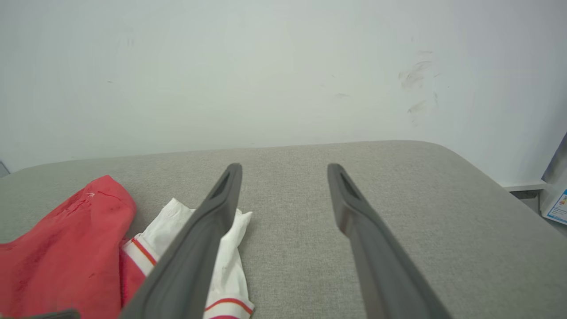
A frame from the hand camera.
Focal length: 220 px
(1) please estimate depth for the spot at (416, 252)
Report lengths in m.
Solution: about 0.234 meters
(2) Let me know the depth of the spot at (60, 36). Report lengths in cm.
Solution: about 54.1 centimeters
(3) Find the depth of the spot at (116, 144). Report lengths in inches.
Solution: about 27.0 inches
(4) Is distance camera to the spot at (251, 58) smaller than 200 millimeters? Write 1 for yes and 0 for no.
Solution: 0
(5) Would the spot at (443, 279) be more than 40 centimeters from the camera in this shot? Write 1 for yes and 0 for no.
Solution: 0
